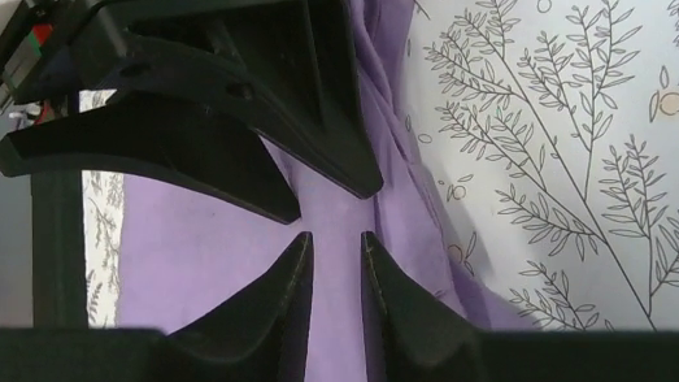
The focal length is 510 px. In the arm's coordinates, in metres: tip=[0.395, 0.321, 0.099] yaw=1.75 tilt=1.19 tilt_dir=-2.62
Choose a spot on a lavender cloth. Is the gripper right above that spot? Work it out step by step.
Lavender cloth: at (191, 248)
Going straight down, the gripper lands at: (445, 251)
Offset right in the picture ≈ -0.154 m
Offset up in the picture ≈ 0.006 m
Picture right, in the arm's axes = (cos(yaw), sin(yaw)) = (cos(1.75), sin(1.75)) = (-0.178, 0.984)
Picture up, in the arm's axes = (-sin(yaw), cos(yaw)) = (-0.984, -0.178)
Move = offset right × picture right + offset up × picture up = -0.154 × (-0.178, 0.984) + 0.006 × (-0.984, -0.178) = (0.022, -0.153) m
Target = tip + move = (0.395, 0.321) + (0.022, -0.153) = (0.417, 0.168) m
Length of the move = √(0.022² + (-0.153)²) = 0.155 m
Lined up (within 0.02 m)? 0.155 ≥ 0.02, so no
